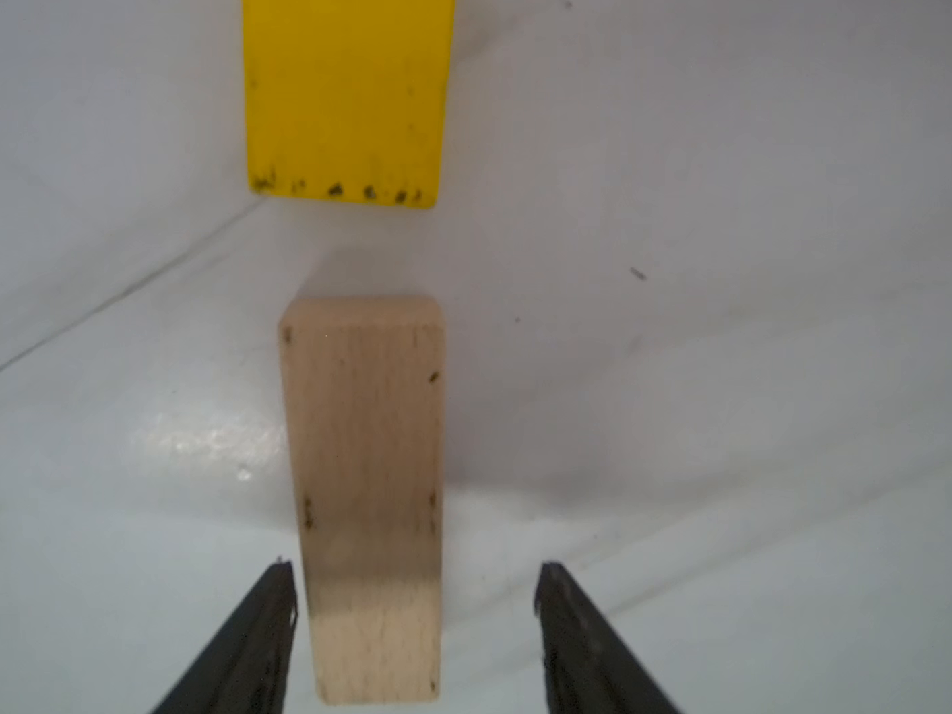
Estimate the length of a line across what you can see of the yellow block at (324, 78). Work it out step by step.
Actual span ≈ 2.8 cm
Edges: (245, 78), (447, 78)
Span in the image = 447 - 245 = 202 px
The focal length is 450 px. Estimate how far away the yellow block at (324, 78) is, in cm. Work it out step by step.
Distance = focal length * actual span / span in the image = 450 * 2.8 / 202 = 6.2 cm
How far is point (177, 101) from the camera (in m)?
0.074
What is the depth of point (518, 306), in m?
0.087
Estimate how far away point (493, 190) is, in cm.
7.9
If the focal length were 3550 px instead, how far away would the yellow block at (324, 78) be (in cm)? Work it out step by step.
Distance = focal length * actual span / span in the image = 3550 * 2.8 / 202 = 49.2 cm
